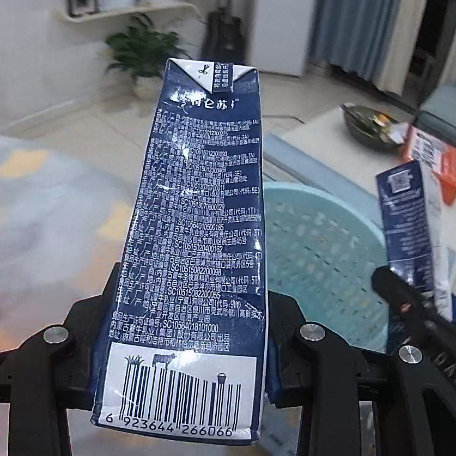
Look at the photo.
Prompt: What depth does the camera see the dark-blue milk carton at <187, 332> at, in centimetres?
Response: 7.9cm

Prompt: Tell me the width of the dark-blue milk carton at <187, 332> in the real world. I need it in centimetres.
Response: 4.0cm

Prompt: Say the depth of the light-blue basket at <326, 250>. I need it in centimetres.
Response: 42.8cm

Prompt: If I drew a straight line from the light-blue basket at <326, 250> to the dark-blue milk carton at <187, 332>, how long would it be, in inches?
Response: 15.8in

